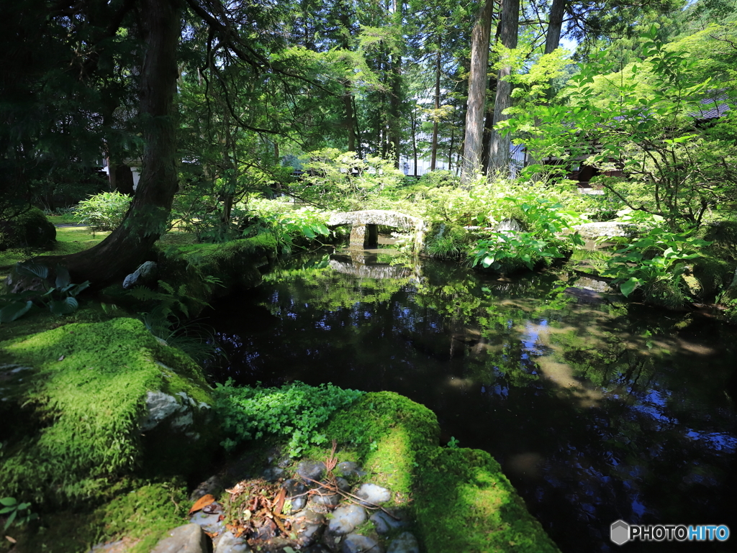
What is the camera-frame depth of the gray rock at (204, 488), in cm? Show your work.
Edge pixels: (191, 494), (222, 488)
True span across the view ≈ 16.7 cm
Apparent span = √((222 - 191)² + (494 - 488)²) = 32 px
Focal length ≈ 360 px
Distance = focal length × true span / apparent span = 360 × 16.7 / 32 = 187.9 cm
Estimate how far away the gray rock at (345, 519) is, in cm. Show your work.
Edge pixels: (330, 531), (361, 506)
True span across the view ≈ 18.9 cm
Apparent span = √((361 - 330)² + (531 - 506)²) = 40 px
Distance = focal length × true span / apparent span = 360 × 18.9 / 40 = 170.1 cm
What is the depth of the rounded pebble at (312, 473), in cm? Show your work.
Edge pixels: (296, 470), (325, 470)
True span across the view ≈ 16.1 cm
Apparent span = 325 - 296 = 29 px
Distance = focal length × true span / apparent span = 360 × 16.1 / 29 = 199.9 cm
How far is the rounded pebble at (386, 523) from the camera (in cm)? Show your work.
Edge pixels: (377, 531), (405, 521)
True span across the view ≈ 14.0 cm
Apparent span = √((405 - 377)² + (531 - 521)²) = 30 px
Distance = focal length × true span / apparent span = 360 × 14.0 / 30 = 168.0 cm
